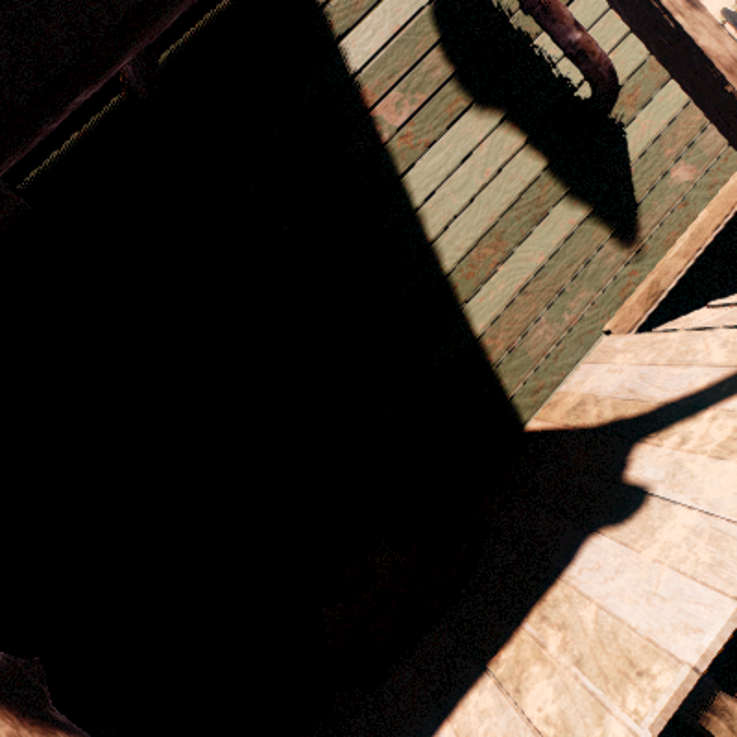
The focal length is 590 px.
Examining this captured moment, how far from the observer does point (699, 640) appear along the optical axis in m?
1.92

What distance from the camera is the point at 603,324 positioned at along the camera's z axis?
4.00 meters

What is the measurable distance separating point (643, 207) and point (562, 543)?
8.26 ft

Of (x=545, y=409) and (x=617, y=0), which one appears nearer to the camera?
(x=617, y=0)

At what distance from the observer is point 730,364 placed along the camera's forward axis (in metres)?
2.79

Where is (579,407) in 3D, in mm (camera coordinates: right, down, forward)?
(1252, 218, 3559)

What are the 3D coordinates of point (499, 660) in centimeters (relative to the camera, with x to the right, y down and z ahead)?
(54, 121, 253)

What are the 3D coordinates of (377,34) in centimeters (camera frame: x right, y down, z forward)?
(6, -211, 363)

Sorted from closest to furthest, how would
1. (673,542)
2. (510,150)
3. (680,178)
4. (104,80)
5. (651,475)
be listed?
(104,80)
(673,542)
(651,475)
(510,150)
(680,178)

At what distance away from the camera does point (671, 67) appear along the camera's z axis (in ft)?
6.91

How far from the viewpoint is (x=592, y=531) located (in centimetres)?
267

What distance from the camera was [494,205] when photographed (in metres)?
3.82

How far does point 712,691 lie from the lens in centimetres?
198

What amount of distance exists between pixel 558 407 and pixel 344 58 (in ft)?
8.39

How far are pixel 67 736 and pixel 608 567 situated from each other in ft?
6.51

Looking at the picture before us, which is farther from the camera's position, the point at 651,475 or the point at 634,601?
the point at 651,475

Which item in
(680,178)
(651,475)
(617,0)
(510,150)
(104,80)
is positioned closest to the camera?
(104,80)

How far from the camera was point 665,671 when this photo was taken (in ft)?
6.32

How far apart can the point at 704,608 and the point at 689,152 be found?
3.35 m

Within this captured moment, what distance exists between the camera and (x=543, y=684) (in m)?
2.26

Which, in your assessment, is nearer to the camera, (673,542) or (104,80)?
(104,80)

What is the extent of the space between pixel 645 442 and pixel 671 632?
1.02 m

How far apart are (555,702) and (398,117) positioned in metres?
3.19
